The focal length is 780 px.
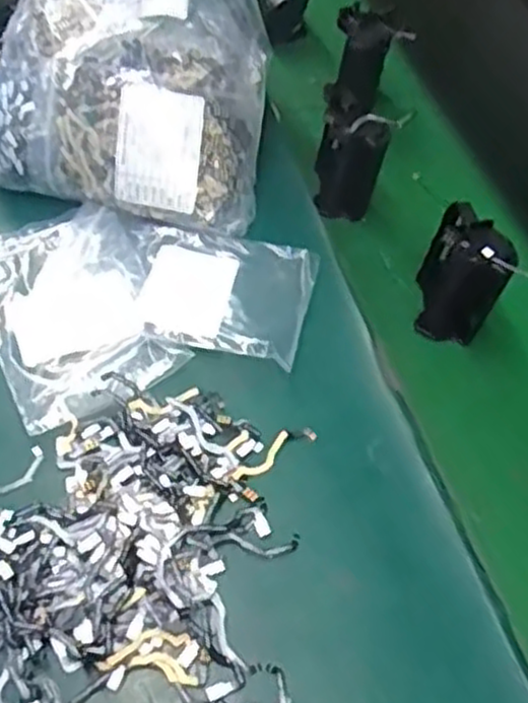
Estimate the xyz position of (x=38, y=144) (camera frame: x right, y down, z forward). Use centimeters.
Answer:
(-13.8, -12.7, 47.1)

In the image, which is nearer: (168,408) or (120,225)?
(168,408)

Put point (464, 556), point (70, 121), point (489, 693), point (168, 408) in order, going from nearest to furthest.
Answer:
point (489, 693) < point (464, 556) < point (168, 408) < point (70, 121)

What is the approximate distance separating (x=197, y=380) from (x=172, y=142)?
0.149 meters

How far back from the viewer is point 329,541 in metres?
0.376

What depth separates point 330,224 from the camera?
0.515 m

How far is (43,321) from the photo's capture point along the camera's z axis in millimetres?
442

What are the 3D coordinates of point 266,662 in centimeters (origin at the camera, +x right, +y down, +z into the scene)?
(0.1, 13.7, 34.5)

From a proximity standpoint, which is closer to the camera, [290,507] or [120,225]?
[290,507]

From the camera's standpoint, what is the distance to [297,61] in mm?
612

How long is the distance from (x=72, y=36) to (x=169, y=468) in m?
0.268

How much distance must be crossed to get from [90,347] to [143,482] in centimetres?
9.1

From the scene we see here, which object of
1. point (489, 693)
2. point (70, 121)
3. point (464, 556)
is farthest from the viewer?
point (70, 121)

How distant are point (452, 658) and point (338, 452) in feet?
0.366

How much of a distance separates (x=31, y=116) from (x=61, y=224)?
0.217 ft

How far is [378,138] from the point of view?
474 millimetres

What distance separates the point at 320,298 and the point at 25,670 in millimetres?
251

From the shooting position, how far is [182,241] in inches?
18.93

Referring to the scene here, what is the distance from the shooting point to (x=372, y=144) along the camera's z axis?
0.474 metres

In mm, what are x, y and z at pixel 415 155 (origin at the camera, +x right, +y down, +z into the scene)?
(109, -142, 560)

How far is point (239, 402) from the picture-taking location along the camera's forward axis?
415mm

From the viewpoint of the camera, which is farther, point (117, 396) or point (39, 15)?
point (39, 15)

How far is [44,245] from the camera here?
0.462m
